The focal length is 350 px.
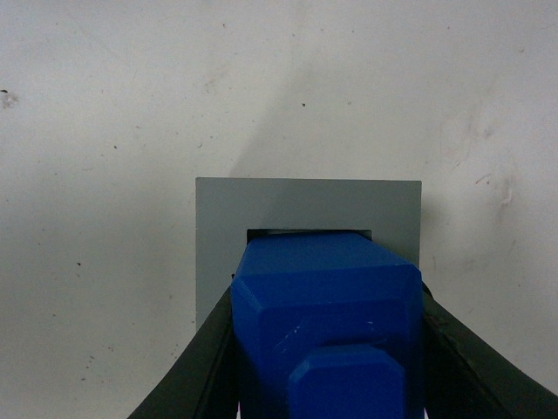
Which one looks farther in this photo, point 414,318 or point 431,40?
point 431,40

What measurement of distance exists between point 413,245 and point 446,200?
0.098 m

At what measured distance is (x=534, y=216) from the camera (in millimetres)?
222

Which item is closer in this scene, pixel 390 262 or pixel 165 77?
pixel 390 262

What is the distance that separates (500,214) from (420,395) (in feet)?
0.597

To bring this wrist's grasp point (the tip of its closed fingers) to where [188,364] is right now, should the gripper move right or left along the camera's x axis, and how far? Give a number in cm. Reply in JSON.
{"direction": "left", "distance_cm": 2.6}

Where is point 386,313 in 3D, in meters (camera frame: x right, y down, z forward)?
(0.022, 0.021, 0.072)

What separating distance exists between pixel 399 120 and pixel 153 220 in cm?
16.3

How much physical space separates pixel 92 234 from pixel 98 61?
0.340 ft

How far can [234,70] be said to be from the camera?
20.9cm

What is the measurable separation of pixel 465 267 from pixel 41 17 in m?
0.301

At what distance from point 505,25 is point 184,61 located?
0.660 feet

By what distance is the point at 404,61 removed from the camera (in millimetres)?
214

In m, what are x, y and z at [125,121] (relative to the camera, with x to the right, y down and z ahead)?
(-0.092, -0.055, 0.208)

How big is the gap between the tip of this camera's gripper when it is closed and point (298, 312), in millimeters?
30

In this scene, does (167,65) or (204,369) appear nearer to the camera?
(204,369)

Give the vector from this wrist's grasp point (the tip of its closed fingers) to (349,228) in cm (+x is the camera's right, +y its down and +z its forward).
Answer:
(1.9, -1.7, 3.5)

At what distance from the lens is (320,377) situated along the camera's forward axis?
6.5 centimetres

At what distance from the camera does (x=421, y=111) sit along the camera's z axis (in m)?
0.215

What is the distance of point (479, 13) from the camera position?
0.706 feet

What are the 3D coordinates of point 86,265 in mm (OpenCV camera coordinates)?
(-117, 32, 210)

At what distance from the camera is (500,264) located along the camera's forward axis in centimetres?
22.2

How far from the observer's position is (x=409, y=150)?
0.215 meters

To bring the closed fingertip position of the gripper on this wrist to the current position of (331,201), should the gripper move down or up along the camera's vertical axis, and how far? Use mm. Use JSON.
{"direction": "up", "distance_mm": 27}

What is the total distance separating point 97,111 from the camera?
0.678 ft
